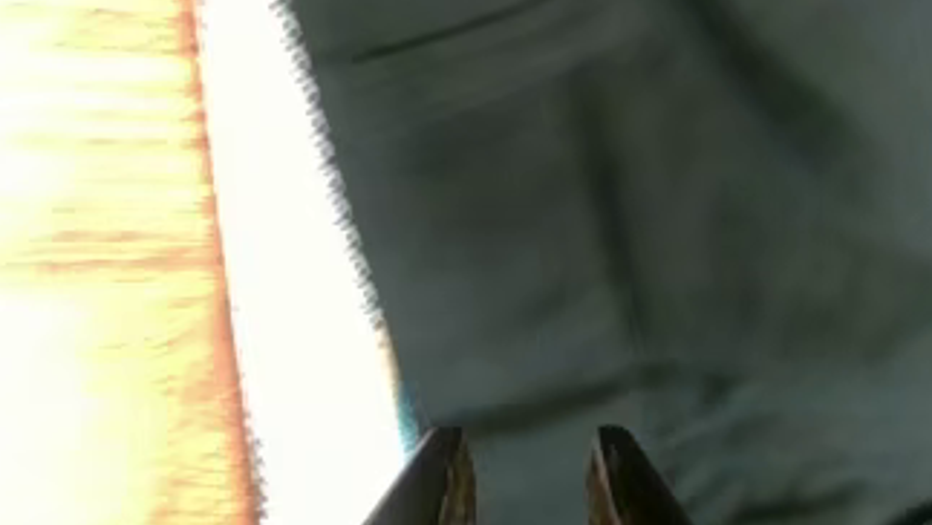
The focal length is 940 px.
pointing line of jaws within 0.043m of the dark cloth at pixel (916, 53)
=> No
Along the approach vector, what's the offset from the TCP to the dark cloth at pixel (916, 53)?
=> About 9.0cm along the axis.
